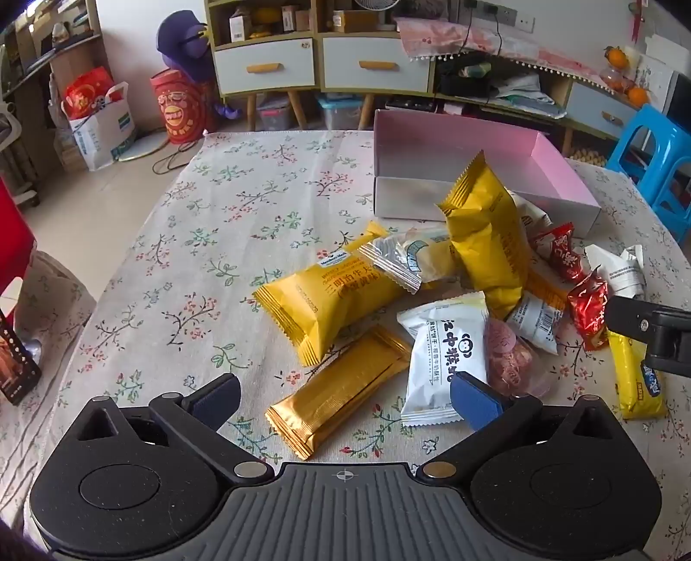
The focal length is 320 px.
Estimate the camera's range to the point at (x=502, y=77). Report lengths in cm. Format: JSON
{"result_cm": 88}
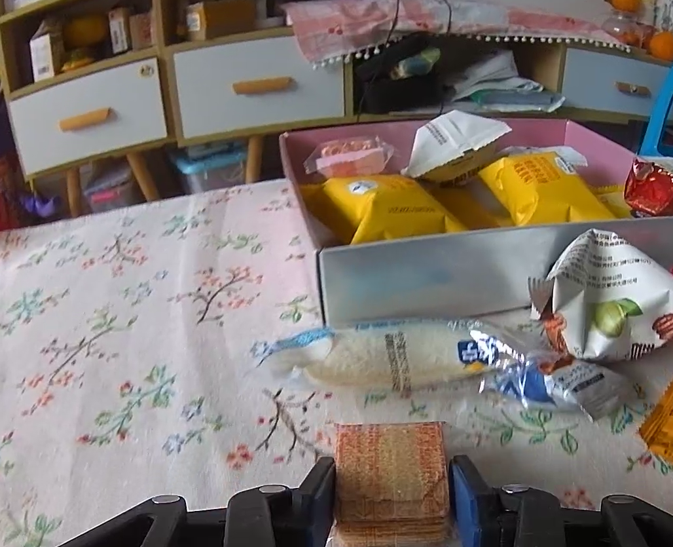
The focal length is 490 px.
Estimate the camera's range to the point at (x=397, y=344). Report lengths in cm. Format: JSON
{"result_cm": 19}
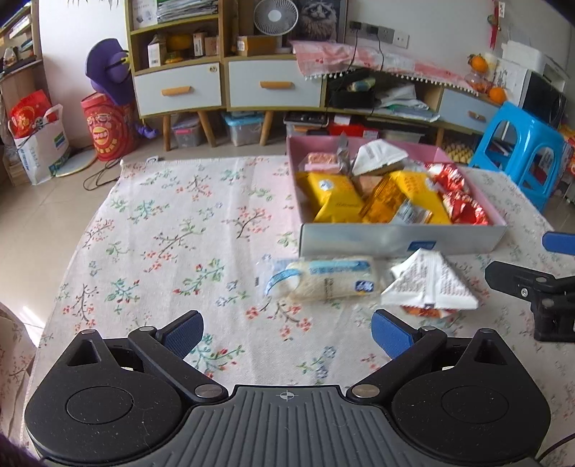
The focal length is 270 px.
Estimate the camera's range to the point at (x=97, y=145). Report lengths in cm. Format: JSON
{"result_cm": 101}
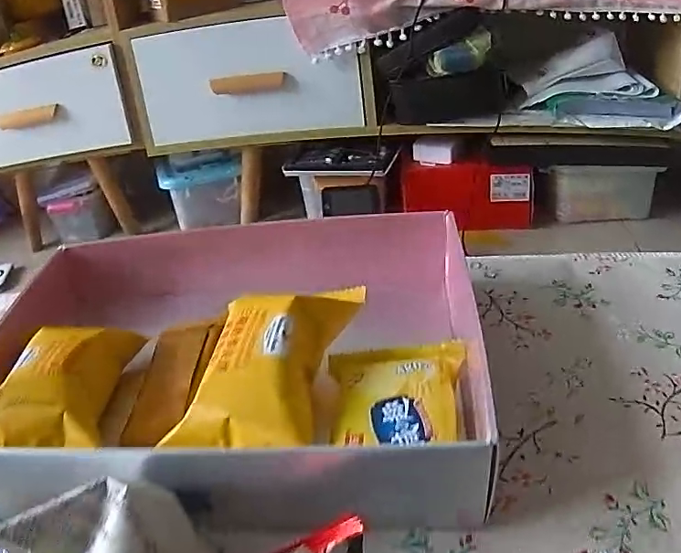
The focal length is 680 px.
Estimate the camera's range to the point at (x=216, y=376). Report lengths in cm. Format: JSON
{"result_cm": 29}
